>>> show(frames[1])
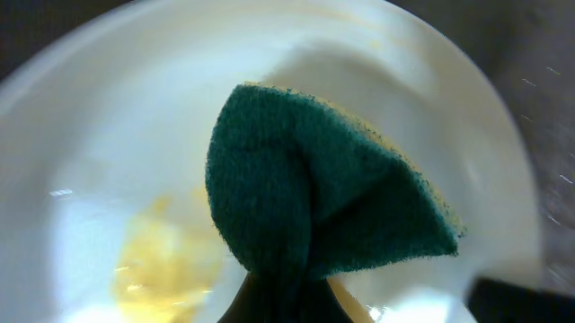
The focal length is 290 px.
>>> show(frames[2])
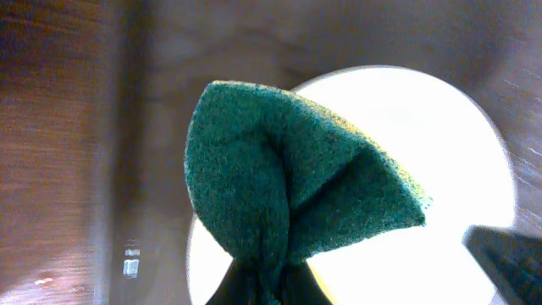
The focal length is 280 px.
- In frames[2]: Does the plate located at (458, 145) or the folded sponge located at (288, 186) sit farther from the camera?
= plate
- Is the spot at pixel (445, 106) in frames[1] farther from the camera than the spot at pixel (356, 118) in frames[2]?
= No
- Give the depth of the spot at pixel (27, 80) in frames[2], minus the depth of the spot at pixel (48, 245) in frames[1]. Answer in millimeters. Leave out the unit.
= 30
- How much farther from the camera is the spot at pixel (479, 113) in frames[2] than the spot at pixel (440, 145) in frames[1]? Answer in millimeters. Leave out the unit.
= 49
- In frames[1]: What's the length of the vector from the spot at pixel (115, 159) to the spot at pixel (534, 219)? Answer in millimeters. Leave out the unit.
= 191
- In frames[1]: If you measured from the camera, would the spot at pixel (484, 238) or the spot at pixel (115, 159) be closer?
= spot at pixel (115, 159)
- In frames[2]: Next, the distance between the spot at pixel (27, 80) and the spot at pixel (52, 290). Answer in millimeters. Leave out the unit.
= 101
